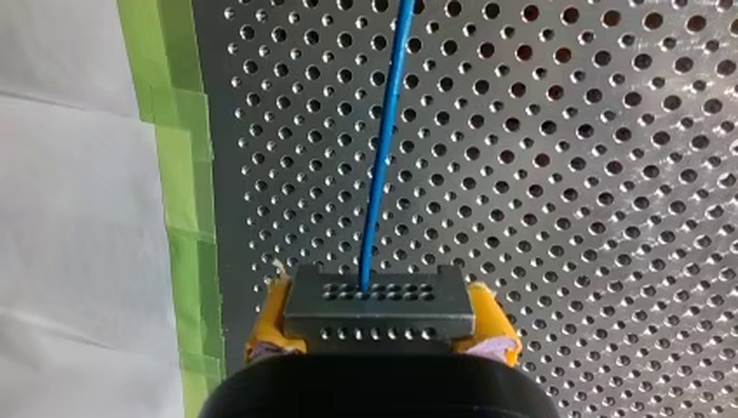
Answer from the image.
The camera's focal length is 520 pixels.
- From this vantage point, how far off is the spot at pixel (253, 289)?
- 0.411 m or so.
- Distance from the spot at pixel (244, 164) to the spot at pixel (681, 194)?
- I get 0.272 m.
- I'd like to know the distance between the spot at pixel (627, 289) and the spot at pixel (568, 195).
- Around 0.076 m.
- Now find how far the spot at pixel (150, 63) is from the spot at pixel (253, 289).
- I get 0.178 m.
